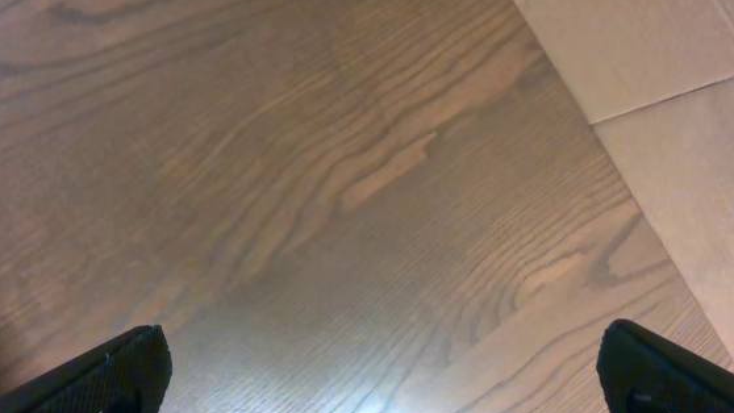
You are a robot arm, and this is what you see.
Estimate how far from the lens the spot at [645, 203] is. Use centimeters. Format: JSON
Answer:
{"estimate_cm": 45.2}
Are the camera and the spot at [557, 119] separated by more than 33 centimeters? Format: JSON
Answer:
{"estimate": true}
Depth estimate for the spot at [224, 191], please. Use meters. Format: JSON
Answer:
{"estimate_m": 0.385}
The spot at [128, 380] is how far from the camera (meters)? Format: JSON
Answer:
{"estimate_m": 0.080}
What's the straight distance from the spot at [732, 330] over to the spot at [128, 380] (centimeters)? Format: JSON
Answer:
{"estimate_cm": 58.0}
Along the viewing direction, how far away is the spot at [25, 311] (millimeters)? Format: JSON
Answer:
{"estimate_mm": 353}
